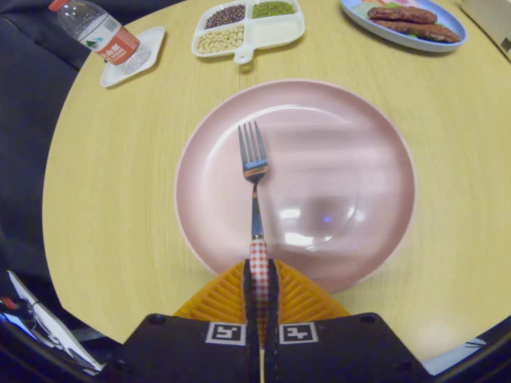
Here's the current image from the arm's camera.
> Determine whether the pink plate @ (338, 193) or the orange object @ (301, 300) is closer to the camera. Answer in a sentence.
Comparing the pink plate @ (338, 193) with the orange object @ (301, 300), the nearer to the camera is the orange object.
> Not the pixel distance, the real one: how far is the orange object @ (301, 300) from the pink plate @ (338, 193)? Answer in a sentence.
The distance of the orange object @ (301, 300) from the pink plate @ (338, 193) is about 127 mm.
